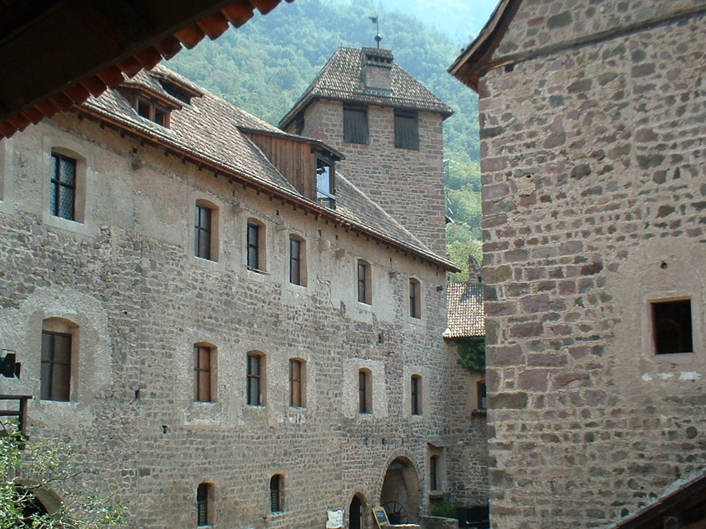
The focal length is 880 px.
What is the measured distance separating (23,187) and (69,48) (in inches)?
447

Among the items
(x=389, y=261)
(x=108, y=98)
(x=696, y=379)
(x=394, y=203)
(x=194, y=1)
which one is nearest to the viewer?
(x=194, y=1)

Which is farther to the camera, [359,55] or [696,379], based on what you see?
[359,55]

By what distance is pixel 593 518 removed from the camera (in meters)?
8.68

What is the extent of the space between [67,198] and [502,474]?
925 centimetres

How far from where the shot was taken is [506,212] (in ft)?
31.9

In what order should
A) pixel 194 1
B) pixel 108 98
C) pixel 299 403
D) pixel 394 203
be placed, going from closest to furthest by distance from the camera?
1. pixel 194 1
2. pixel 108 98
3. pixel 299 403
4. pixel 394 203

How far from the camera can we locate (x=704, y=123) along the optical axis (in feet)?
29.0

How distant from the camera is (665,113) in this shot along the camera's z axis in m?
9.07

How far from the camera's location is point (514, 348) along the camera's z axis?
940 centimetres

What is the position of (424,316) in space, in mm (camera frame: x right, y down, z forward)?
(2223, 1623, 27365)

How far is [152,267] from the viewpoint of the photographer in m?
16.4

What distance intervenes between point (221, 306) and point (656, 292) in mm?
11087

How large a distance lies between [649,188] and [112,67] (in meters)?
6.83

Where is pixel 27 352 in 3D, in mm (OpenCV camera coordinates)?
(-5060, 1368, 13609)

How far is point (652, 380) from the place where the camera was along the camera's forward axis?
28.5ft

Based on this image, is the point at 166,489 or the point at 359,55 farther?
the point at 359,55

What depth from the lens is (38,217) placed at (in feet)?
46.5

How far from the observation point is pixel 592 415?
8895 millimetres

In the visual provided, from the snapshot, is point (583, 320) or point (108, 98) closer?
point (583, 320)

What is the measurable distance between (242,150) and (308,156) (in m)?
1.89

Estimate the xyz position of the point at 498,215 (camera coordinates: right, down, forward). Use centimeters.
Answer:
(161, -54, 975)

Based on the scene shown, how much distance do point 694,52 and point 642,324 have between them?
9.24 feet
